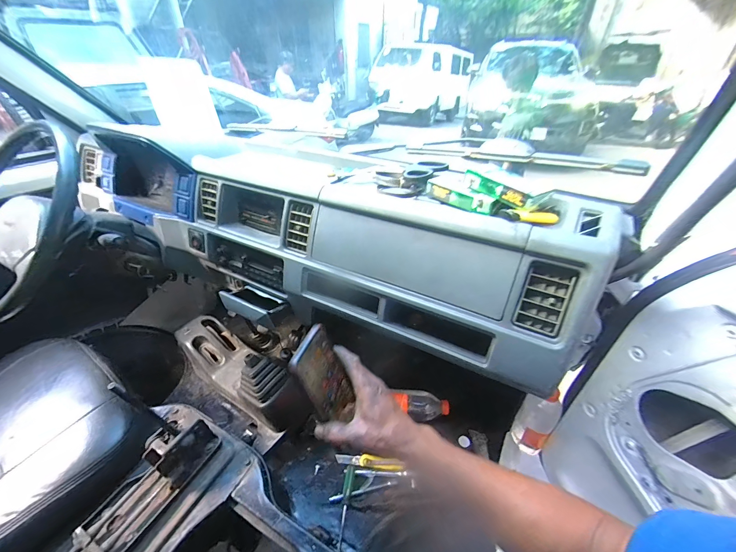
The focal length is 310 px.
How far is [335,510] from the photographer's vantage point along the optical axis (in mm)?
721

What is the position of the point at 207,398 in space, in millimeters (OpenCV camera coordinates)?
(-498, 382, 964)

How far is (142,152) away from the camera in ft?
2.28

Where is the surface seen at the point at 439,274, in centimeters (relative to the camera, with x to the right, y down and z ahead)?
(9.7, -0.1, 42.3)

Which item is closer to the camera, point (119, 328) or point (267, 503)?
point (267, 503)

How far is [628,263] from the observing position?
0.43 metres

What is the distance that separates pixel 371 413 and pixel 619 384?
0.46 metres

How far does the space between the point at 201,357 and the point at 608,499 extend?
1.06 metres

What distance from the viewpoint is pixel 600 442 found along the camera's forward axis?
610mm

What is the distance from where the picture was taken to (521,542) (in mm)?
335

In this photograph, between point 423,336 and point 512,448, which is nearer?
point 423,336

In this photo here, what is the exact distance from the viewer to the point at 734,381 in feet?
1.30

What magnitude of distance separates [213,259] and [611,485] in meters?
0.91

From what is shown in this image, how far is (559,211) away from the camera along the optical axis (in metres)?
0.41

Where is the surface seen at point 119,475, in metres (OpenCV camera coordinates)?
(-0.515, 0.414, 0.643)

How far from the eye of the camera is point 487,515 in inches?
13.71

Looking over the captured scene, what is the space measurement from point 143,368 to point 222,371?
9.85 inches

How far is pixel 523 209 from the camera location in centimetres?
38.8

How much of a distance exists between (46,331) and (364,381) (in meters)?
0.90

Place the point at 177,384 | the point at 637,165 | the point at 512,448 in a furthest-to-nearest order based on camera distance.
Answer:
the point at 177,384
the point at 512,448
the point at 637,165

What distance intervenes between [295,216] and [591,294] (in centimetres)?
54.5

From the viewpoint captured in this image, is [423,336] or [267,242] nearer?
[423,336]

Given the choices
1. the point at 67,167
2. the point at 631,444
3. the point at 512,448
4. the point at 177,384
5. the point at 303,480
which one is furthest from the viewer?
the point at 177,384
